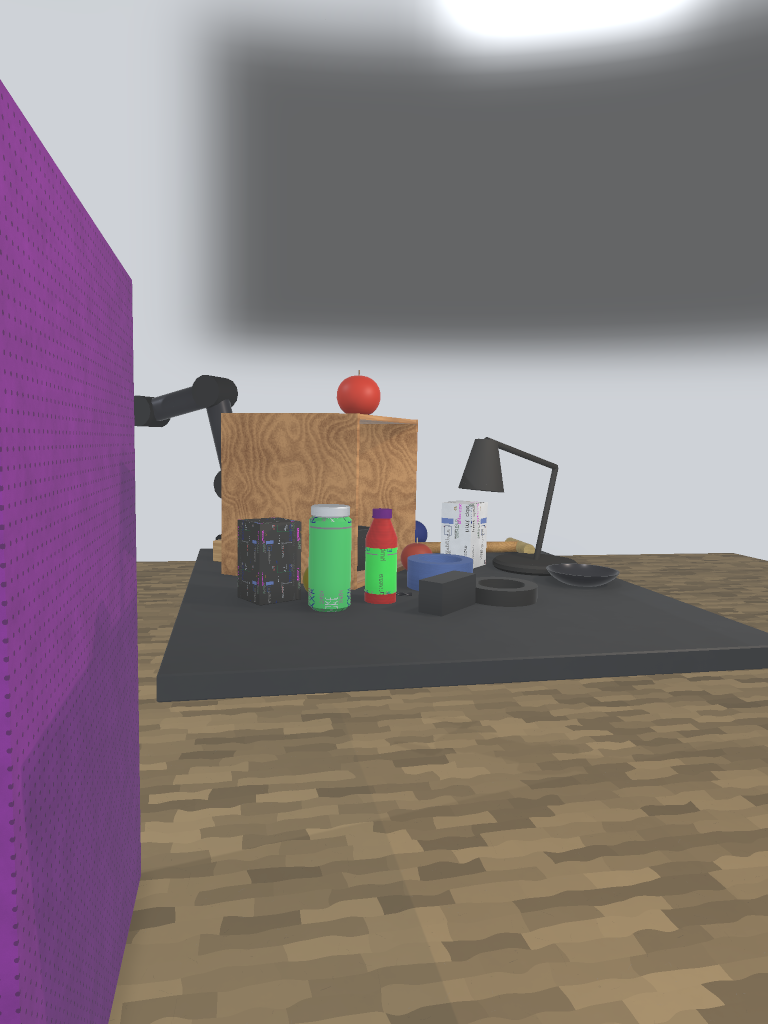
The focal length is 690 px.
Roughly how far is the jar at (329, 557) from the bottle at (381, 559) in the actual scene (metres)? Roughly is fine.
Answer: 0.1 m.
What is the distance between the camera and the jar at (329, 557) (metres)? Roughly is fine.
Answer: 1.0 m.
Would the box at (465, 530) be farther from the viewpoint than the surface at (303, 772)? (yes/no)
Answer: No.
Which one is closer up, the bowl at (582, 571) or the bottle at (381, 559)?
Answer: The bottle.
The box at (465, 530) to the surface at (503, 587), how far (metres)? Roughly is fine.
Answer: 0.2 m.
